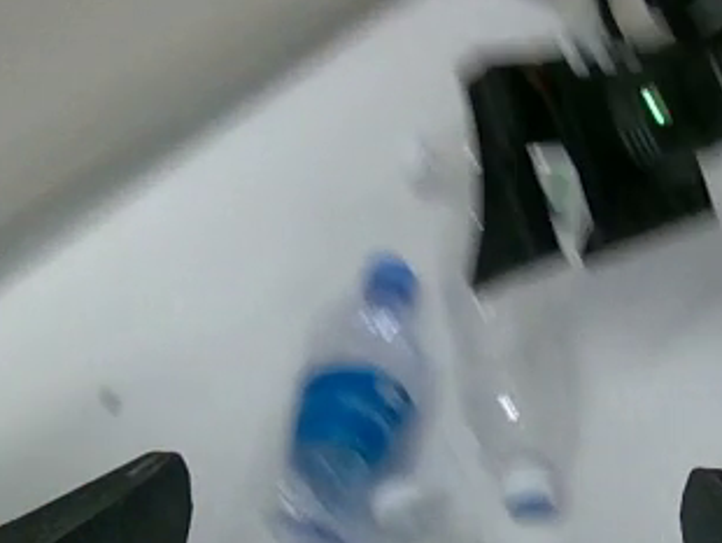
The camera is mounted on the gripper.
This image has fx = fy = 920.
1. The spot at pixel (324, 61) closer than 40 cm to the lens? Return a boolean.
False
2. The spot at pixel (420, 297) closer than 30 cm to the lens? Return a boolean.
False
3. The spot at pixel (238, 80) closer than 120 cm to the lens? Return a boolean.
True
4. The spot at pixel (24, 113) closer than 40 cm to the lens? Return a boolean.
False
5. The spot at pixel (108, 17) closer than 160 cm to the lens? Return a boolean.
True
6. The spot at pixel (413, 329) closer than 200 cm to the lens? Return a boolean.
True
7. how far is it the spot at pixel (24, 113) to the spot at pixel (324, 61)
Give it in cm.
Approx. 25.4 cm
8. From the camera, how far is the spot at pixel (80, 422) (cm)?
Approx. 60.1 cm
